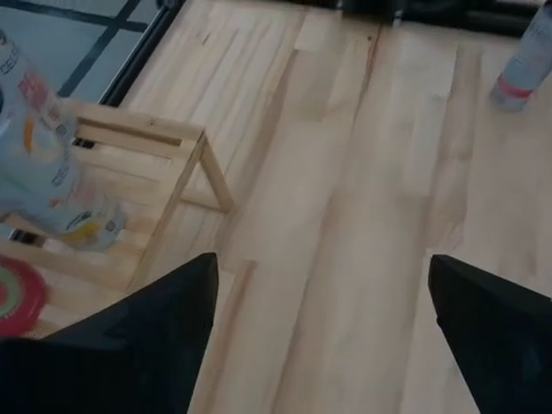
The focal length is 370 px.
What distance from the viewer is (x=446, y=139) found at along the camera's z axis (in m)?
0.560

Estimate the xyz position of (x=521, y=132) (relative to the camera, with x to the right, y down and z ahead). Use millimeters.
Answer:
(381, -115, 554)

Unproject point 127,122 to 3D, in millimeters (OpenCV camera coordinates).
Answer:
(-156, -89, 400)

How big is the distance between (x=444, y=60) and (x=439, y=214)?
0.301 metres

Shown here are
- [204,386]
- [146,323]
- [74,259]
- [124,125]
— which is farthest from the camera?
[204,386]

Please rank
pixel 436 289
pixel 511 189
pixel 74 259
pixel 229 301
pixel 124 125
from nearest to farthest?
pixel 436 289 → pixel 74 259 → pixel 124 125 → pixel 229 301 → pixel 511 189

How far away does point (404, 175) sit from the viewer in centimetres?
53.9

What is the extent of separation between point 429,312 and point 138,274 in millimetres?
341

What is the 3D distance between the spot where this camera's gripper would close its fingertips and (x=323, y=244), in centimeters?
39.8

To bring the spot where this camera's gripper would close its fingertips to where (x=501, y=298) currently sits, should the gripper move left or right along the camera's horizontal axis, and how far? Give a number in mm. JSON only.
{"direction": "right", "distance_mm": 30}

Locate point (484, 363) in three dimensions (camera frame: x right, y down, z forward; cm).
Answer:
(4.7, 3.6, 8.1)

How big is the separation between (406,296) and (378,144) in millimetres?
234

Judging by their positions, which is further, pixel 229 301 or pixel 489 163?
pixel 489 163

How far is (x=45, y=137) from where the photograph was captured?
0.797 ft

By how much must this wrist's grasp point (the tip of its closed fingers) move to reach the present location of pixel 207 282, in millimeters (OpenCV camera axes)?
(-33, -1, -14)

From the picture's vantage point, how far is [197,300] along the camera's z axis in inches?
3.47

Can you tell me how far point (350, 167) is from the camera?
55.2 centimetres

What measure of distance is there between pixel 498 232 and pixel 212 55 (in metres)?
0.555

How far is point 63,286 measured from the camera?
0.326 meters

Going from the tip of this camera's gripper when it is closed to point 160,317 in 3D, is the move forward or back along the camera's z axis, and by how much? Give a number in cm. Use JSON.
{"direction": "back", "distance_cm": 3.8}

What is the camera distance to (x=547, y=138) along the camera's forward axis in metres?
0.545

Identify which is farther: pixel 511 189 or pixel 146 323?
pixel 511 189

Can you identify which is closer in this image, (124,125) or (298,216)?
(124,125)

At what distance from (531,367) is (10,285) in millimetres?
326

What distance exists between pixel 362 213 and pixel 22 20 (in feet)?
8.328

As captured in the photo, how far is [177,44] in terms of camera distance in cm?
70.4

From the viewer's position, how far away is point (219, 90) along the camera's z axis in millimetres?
643
